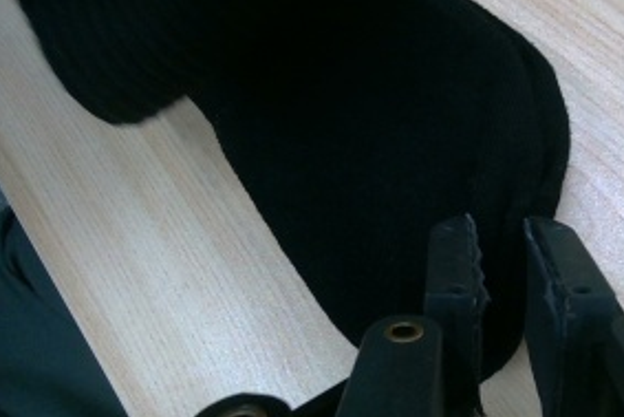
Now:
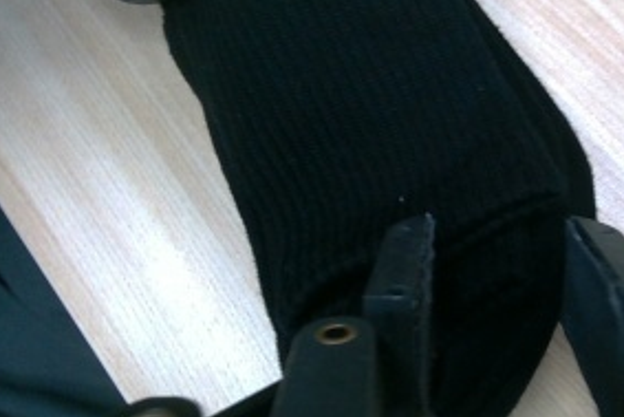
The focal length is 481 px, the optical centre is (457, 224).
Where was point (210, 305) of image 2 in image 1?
[182, 270]
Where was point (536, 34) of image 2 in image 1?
out of view
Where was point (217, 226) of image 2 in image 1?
[190, 194]
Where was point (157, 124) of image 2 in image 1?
hidden
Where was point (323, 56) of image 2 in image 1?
[279, 22]
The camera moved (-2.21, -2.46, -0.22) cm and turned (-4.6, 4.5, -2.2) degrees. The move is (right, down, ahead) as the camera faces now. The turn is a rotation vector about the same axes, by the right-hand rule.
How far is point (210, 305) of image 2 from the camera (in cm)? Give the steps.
In image 1: (182, 270)
Lens distortion: small
Corrected for the turn = (182, 270) rotated by (4.6, -4.5, 2.2) degrees = (130, 221)
Disparity in y = 221 - 305 = -84 px
Pixels from centre = 221 - 224 = -3 px
Depth = (focal length × move down - pixels from centre × move ahead) / disparity = (481 × (-2.46) - (-3) × (-0.22)) / (-84) = (-1183.26 - 0.66) / (-84) = -1183.92 / (-84) = 14.1 cm
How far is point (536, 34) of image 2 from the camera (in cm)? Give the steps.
In image 1: out of view, so can't triangulate
Depth ≈ 13.8 cm
